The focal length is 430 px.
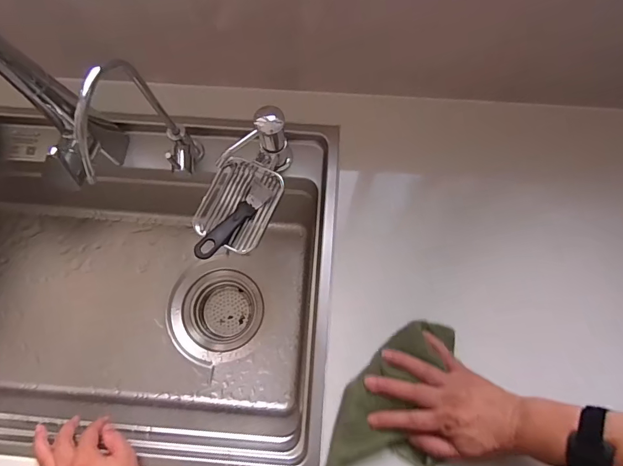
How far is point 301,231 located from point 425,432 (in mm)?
394

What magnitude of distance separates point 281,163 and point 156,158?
0.628 feet

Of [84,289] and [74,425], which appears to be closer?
[74,425]

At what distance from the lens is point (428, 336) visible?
529 millimetres

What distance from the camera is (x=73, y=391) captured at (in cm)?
70.0

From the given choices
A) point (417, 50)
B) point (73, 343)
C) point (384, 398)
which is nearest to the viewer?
point (384, 398)

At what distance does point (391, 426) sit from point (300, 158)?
37.6 centimetres

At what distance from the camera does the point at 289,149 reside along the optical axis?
0.634 m

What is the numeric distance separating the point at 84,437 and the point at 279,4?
636mm

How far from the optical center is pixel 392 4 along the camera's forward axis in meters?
0.604

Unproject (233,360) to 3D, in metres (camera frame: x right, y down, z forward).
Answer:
(-0.134, 0.219, 0.734)

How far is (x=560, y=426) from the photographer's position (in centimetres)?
42.7

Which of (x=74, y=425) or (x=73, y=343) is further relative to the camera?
(x=73, y=343)

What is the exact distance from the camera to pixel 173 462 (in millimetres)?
502

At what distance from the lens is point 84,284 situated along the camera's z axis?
76.3 centimetres

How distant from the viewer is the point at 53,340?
73.5cm

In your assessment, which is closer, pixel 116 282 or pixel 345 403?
pixel 345 403

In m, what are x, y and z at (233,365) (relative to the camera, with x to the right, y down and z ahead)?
(-0.134, 0.227, 0.730)

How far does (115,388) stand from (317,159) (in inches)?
19.97

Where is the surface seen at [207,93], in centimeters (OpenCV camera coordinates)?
(-15.7, -20.9, 63.7)

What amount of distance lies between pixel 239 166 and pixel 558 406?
0.458 meters

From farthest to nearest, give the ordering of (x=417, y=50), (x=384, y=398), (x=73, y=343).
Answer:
(x=73, y=343) > (x=417, y=50) > (x=384, y=398)

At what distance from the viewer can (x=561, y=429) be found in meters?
0.426
